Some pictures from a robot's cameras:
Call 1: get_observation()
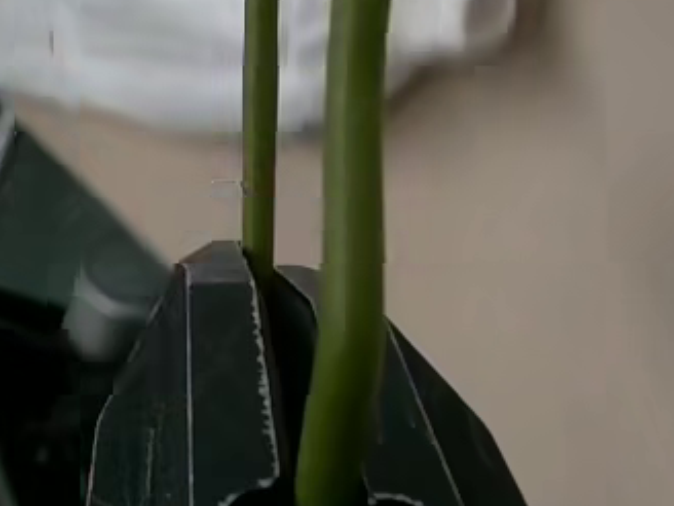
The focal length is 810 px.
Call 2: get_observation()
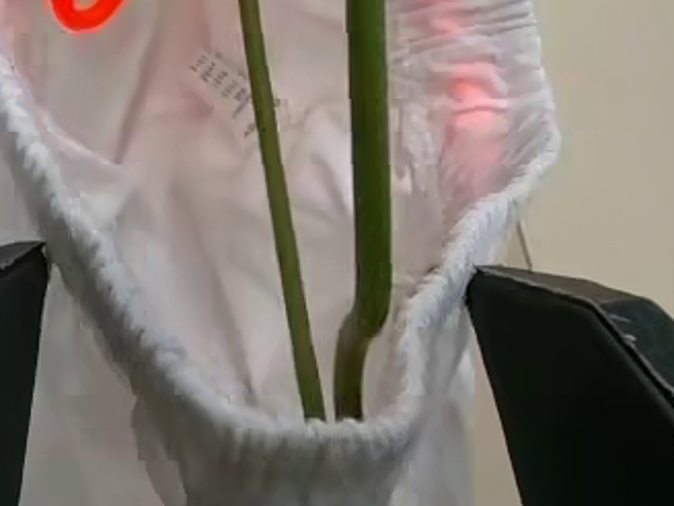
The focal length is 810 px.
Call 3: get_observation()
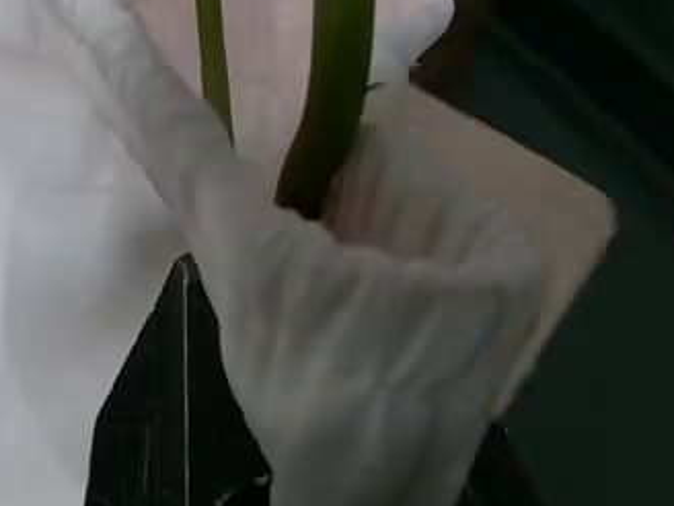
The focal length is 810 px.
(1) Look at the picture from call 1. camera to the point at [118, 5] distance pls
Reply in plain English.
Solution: The camera is 26.9 cm from the point at [118, 5].
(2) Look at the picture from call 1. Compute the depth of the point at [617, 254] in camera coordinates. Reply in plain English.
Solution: About 17.3 cm from the camera.
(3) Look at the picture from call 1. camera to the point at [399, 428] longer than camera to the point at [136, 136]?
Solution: No.
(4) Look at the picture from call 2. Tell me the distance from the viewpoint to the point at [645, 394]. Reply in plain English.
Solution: Approximately 7.3 cm.
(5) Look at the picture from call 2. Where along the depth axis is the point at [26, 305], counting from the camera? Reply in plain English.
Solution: Estimated at 8.1 cm.
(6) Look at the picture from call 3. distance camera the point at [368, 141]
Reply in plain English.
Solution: Roughly 7.4 cm from the viewpoint.
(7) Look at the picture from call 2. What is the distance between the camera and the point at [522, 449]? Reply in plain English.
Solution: It's roughly 8.9 cm from the lens.
